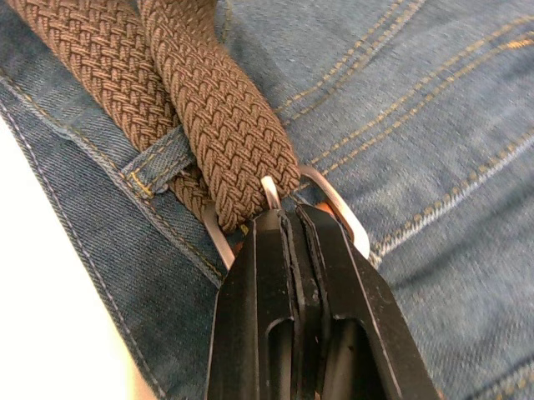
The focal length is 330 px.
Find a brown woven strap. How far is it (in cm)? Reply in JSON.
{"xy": [239, 145], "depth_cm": 9.7}
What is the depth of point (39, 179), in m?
0.121
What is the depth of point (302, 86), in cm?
13.7
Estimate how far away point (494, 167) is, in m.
0.120
